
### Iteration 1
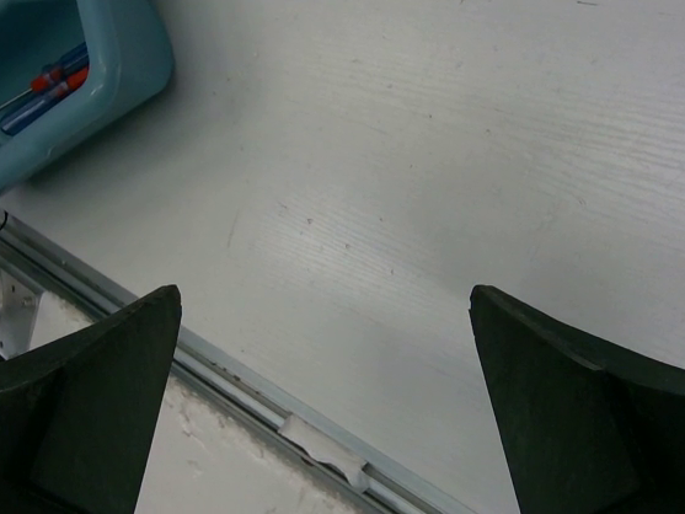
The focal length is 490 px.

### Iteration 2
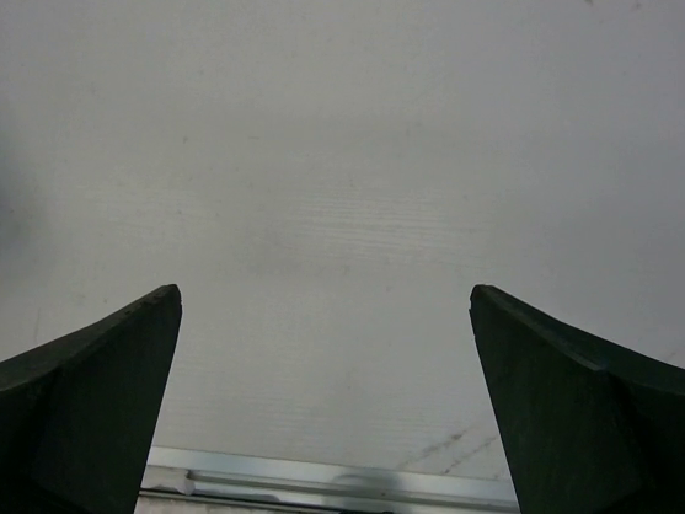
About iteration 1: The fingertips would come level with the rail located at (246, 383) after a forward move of 0.062m.
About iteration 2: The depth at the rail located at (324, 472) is 0.397m.
